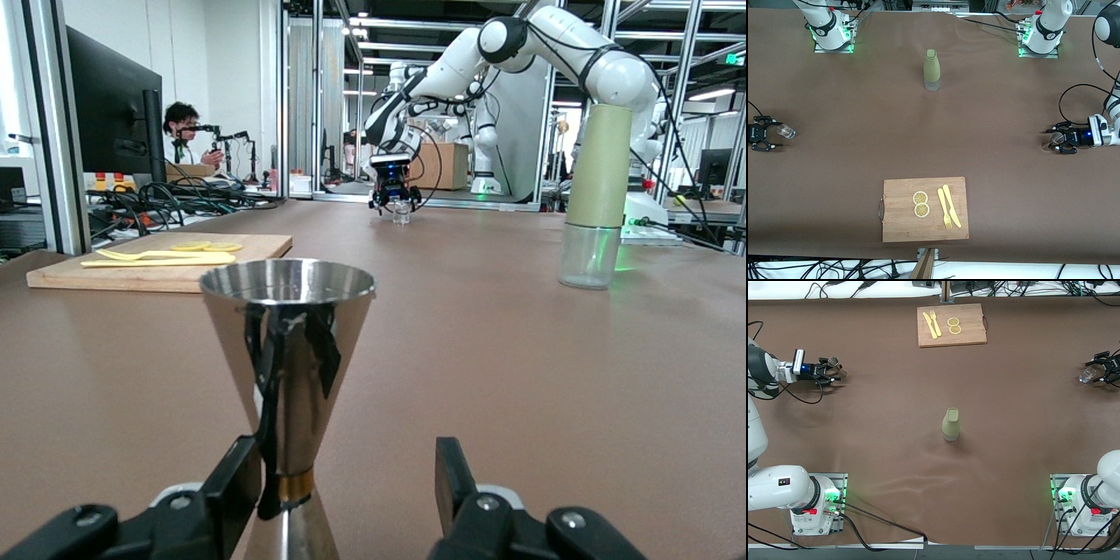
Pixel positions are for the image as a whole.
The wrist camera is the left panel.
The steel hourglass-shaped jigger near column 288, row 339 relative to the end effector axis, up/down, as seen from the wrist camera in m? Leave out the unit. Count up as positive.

+0.057

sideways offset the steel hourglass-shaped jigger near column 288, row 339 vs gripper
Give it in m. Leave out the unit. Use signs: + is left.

+0.008

